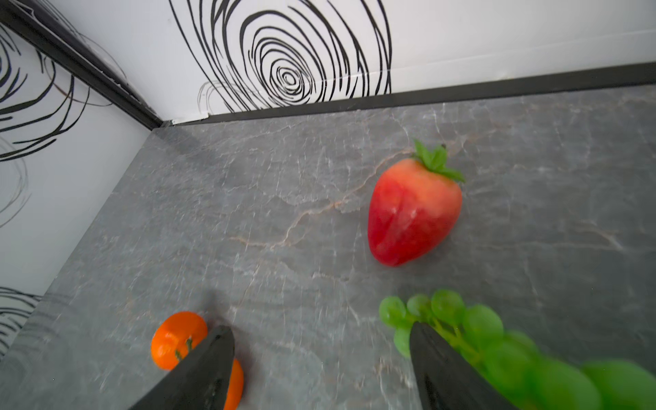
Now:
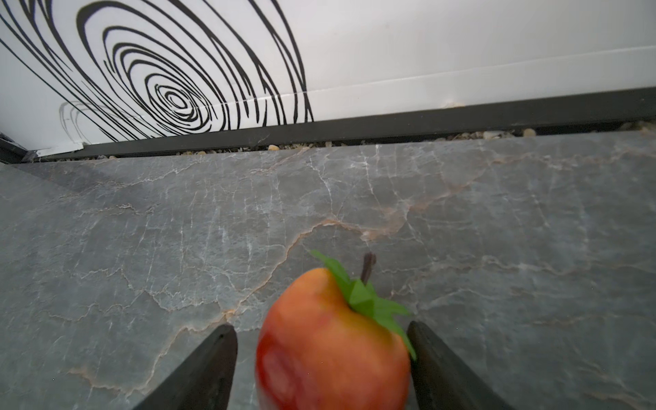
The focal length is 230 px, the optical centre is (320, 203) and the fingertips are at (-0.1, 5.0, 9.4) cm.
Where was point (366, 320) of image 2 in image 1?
[437, 173]
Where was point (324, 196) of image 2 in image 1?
[403, 136]
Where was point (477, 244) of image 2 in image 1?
[511, 158]
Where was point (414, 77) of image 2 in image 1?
[477, 56]
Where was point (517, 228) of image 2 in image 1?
[541, 148]
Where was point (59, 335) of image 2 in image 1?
[219, 221]
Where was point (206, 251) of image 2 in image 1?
[317, 172]
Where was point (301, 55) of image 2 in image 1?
[392, 42]
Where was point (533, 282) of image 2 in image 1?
[547, 177]
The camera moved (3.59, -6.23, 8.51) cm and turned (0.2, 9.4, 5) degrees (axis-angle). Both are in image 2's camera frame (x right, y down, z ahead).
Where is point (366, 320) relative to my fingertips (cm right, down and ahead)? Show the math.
Same point in image 1: (437, 173)
Lens distortion: small, but non-square pixels can throw off triangulation
Depth ≈ 8.0 cm
Right of the camera ≈ 1.6 cm
Down from the camera ≈ 3.8 cm
Offset = (right, down, depth) - fingertips = (1.6, 3.8, 8.0) - (-0.1, 5.0, 9.4) = (1.7, -1.2, -1.4) cm
Would closing now pinch that exact spot? maybe
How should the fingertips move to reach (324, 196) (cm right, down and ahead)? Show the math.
Same point in image 1: (403, 136)
Lens distortion: small, but non-square pixels can throw off triangulation
Depth ≈ 15.4 cm
Right of the camera = (x - centre x) · depth / focal length = (324 - 320) · 15.4 / 230 = 0.3 cm
Down from the camera = (y - centre y) · depth / focal length = (196 - 203) · 15.4 / 230 = -0.5 cm
Offset = (right, down, depth) - fingertips = (0.3, -0.5, 15.4) - (-0.1, 5.0, 9.4) = (0.4, -5.5, 6.0) cm
Would closing now pinch that exact spot? no
